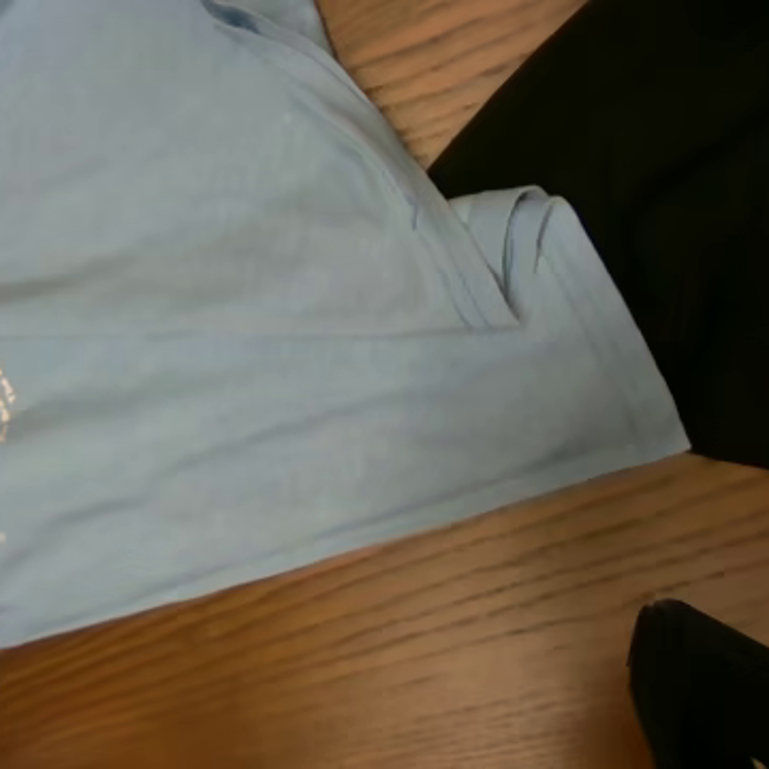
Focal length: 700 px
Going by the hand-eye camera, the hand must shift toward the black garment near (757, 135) up.
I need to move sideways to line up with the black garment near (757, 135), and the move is 140 millimetres to the right.
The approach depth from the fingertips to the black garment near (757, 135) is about 157 millimetres.
